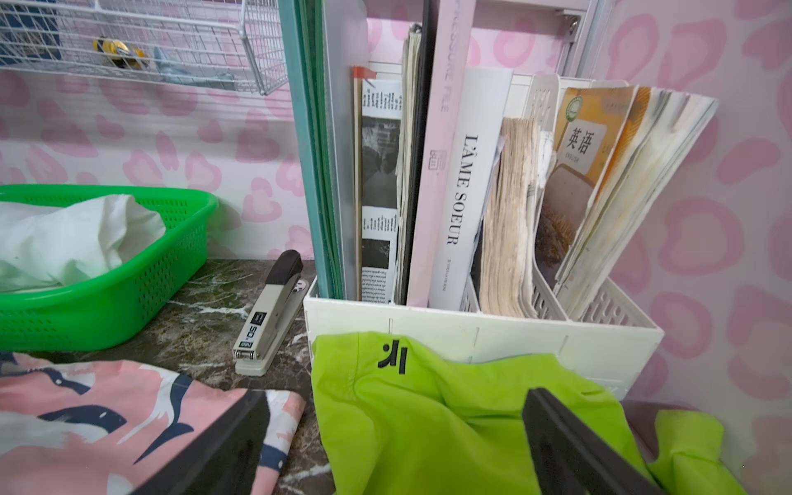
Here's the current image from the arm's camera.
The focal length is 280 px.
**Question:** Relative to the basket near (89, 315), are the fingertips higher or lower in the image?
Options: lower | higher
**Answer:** lower

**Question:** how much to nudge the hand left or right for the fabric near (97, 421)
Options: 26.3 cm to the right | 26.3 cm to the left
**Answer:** 26.3 cm to the left

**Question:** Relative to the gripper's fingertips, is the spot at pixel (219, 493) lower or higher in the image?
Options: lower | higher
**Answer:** lower

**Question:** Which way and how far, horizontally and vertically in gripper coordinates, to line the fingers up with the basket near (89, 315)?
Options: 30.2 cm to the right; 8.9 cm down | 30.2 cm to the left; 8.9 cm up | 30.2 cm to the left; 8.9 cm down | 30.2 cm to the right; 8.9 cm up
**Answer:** 30.2 cm to the left; 8.9 cm down

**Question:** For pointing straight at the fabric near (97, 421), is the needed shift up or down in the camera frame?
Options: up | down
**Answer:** down

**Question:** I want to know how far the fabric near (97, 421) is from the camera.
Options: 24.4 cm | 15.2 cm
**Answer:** 24.4 cm

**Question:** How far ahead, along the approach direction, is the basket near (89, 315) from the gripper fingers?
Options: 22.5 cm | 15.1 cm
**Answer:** 15.1 cm

